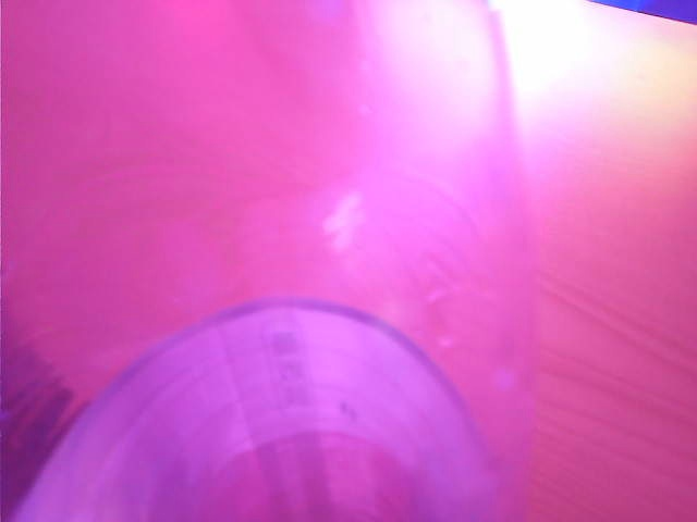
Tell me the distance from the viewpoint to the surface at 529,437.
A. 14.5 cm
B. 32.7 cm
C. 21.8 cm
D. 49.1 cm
C
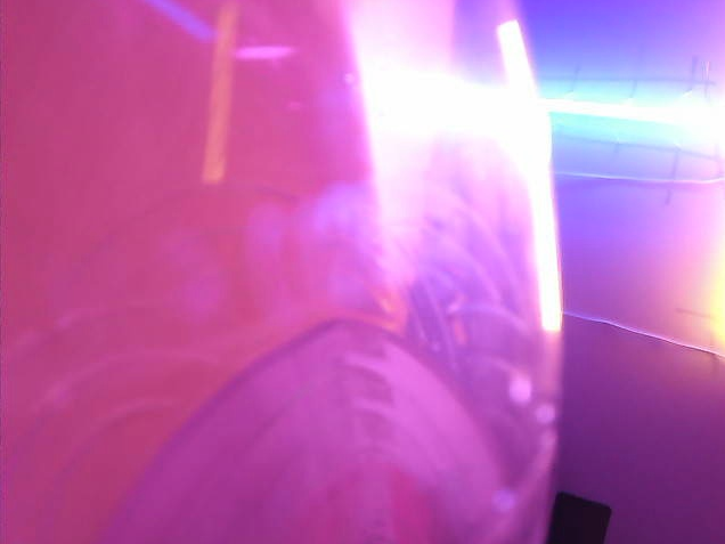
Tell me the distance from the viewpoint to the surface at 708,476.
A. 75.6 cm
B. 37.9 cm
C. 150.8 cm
C
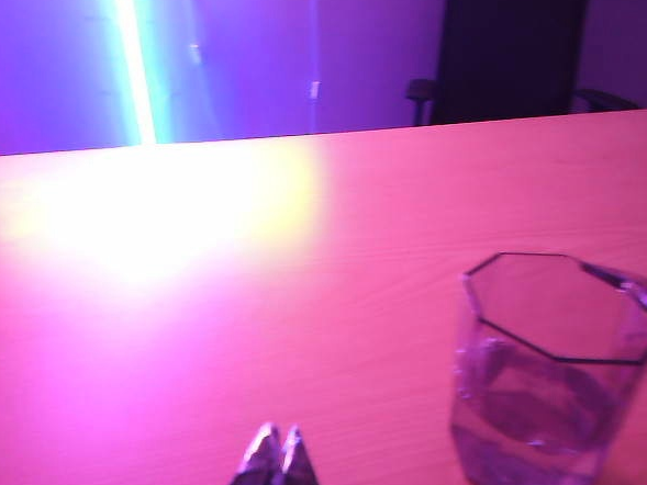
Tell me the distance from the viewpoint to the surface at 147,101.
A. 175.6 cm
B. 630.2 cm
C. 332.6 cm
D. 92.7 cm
A
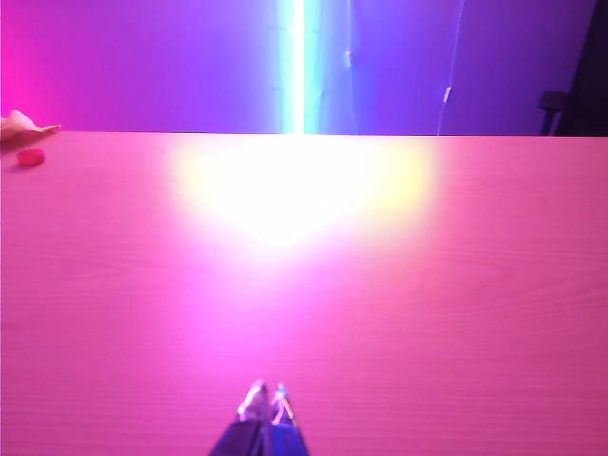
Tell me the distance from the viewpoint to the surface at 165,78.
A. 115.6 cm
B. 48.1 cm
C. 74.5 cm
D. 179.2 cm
D
